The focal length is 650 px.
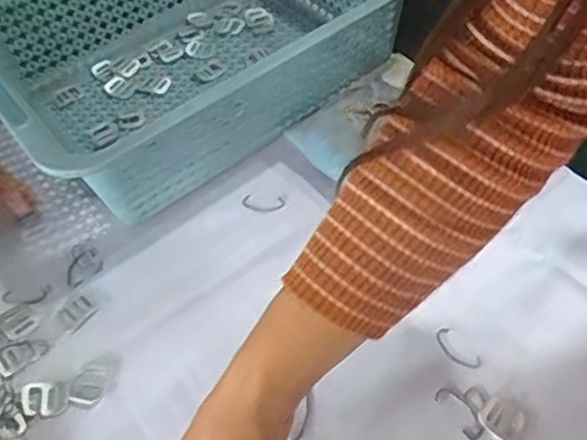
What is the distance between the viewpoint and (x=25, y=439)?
472 mm

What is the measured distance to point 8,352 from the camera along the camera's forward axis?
0.514 meters

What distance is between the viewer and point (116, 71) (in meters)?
0.720

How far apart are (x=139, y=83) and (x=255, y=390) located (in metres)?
0.475

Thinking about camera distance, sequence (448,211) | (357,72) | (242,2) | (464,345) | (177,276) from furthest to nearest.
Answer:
(242,2) > (357,72) > (177,276) > (464,345) > (448,211)

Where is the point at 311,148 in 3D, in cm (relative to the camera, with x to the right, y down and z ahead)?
(1.6, -6.6, 60.0)

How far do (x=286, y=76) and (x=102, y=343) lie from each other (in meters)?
0.265

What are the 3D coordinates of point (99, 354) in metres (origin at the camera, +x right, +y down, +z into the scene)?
(-0.146, 0.101, 0.507)

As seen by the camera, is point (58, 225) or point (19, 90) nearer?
point (58, 225)

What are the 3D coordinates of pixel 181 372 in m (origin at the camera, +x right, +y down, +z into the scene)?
(-0.083, 0.113, 0.500)

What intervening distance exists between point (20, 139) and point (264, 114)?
205 millimetres

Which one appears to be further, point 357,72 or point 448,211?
point 357,72

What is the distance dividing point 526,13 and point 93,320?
0.396 metres

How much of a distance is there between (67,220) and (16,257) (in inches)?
2.07

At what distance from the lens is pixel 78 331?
1.716 feet

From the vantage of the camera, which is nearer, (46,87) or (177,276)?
(177,276)

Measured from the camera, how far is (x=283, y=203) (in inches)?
23.05

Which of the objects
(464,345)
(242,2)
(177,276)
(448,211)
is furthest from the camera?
(242,2)

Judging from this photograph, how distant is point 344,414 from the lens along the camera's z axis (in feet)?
1.500

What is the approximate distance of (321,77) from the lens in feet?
1.998

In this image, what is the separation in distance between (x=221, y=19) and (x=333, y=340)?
0.525m

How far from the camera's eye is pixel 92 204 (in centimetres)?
60.8

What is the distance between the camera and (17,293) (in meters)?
0.552
